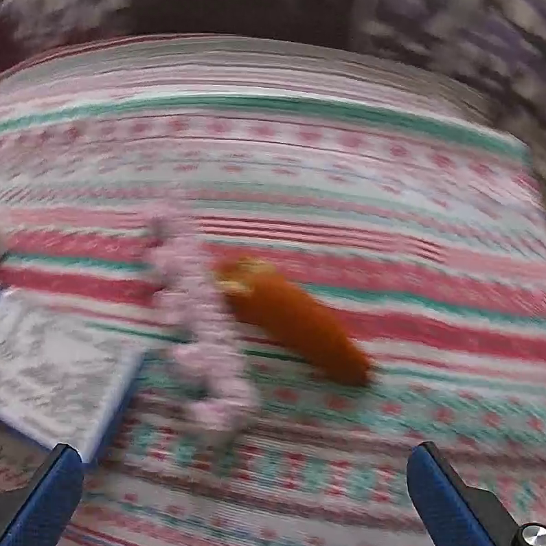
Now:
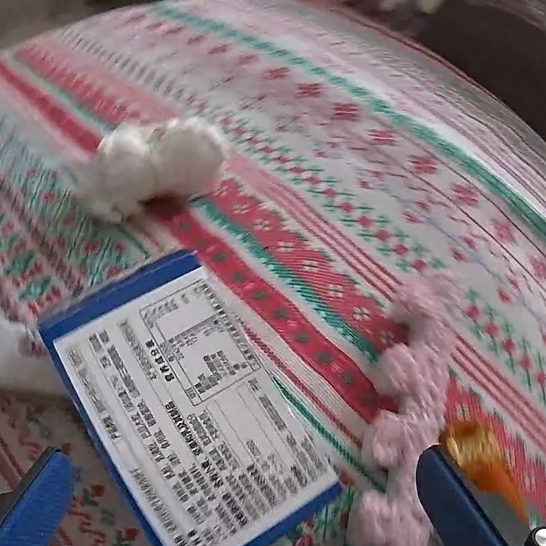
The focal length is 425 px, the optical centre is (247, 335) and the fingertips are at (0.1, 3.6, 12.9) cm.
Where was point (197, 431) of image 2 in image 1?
[44, 373]
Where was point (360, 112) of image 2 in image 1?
[84, 124]
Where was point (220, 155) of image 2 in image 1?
out of view
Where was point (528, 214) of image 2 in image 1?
[234, 102]
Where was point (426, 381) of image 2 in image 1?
[183, 258]
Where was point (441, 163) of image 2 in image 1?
[151, 116]
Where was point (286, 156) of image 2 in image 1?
[47, 190]
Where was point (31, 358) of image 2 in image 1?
out of view
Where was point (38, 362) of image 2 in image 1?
out of view
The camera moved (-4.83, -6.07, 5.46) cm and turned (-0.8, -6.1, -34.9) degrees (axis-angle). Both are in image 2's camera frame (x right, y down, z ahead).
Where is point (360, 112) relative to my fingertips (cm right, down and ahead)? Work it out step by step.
Same point in image 1: (84, 124)
Lens distortion: too large to triangulate
Depth by eye ≈ 22.3 cm
Right of the camera ≈ 6.8 cm
Down from the camera ≈ -13.4 cm
From the fingertips = (right, down, depth) - fingertips = (6.8, -13.4, 22.3) - (0.1, 3.6, 12.9) = (6.7, -17.0, 9.4) cm
Between the fingers? no
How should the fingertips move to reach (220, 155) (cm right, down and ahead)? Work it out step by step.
Same point in image 1: out of view, so can't triangulate
Depth by eye ≈ 16.7 cm
Right of the camera ≈ -1.2 cm
Down from the camera ≈ -7.5 cm
From the fingertips = (right, down, depth) - fingertips = (-1.2, -7.5, 16.7) - (0.1, 3.6, 12.9) = (-1.3, -11.1, 3.8) cm
Between the fingers? no
